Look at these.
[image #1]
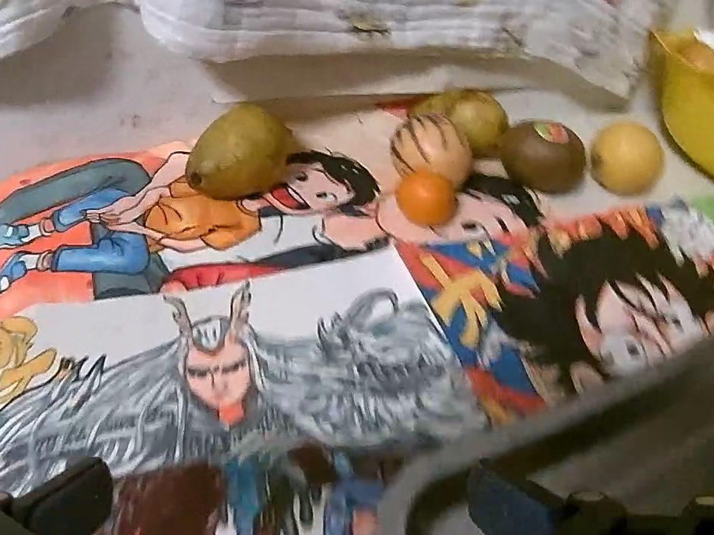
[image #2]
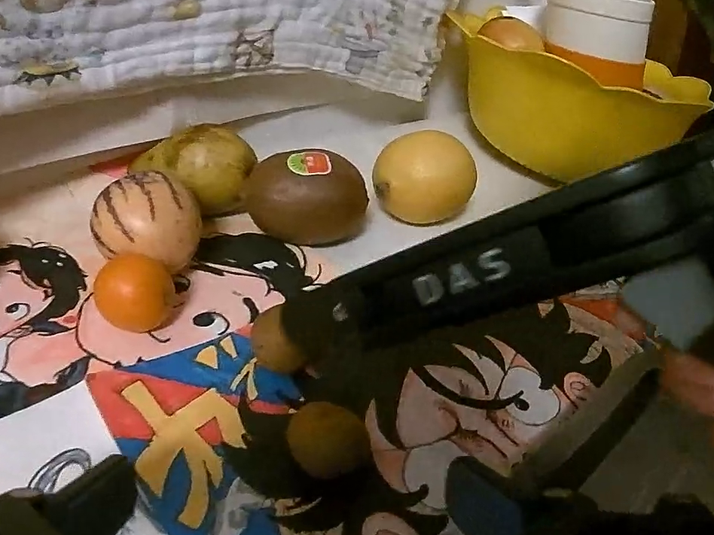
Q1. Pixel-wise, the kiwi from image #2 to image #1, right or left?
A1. Right

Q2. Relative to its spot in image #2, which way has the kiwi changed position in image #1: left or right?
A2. Right

